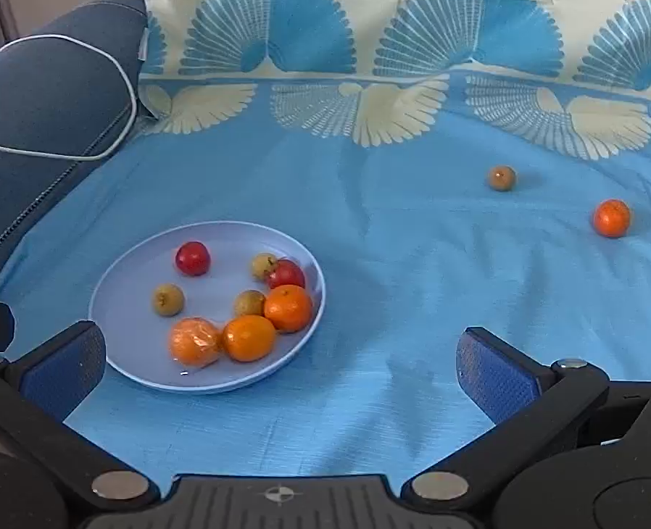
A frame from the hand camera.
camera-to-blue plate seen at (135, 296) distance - 17.9 inches
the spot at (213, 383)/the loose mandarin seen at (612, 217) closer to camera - the spot at (213, 383)
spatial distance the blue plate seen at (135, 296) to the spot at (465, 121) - 17.3 inches
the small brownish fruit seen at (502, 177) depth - 21.2 inches
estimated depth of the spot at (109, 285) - 17.6 inches
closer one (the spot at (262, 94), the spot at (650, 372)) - the spot at (650, 372)
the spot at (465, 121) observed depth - 25.3 inches
